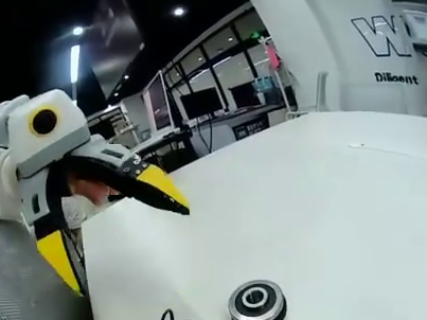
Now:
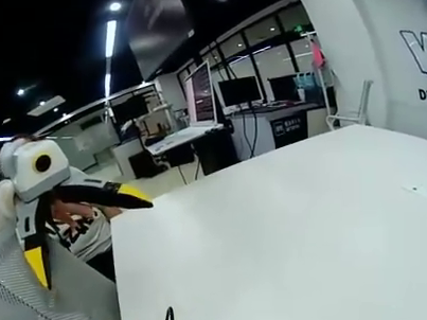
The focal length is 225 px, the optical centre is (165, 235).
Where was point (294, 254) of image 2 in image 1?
[242, 210]
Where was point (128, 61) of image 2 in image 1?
[92, 86]
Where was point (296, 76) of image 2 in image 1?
[254, 82]
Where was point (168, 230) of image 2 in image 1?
[132, 219]
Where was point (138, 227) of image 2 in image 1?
[105, 223]
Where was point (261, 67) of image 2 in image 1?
[221, 78]
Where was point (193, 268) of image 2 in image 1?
[151, 239]
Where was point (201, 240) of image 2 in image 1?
[160, 218]
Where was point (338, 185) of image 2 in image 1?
[286, 157]
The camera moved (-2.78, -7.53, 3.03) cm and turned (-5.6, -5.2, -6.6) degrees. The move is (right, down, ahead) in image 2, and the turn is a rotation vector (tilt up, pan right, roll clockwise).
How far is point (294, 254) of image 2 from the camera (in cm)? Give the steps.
Same point in image 1: (242, 210)
Lens distortion: too large to triangulate
Estimated depth ~ 26.2 cm
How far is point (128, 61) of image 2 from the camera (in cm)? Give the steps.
Same point in image 1: (92, 86)
Lens distortion: too large to triangulate
Estimated depth ~ 361.9 cm
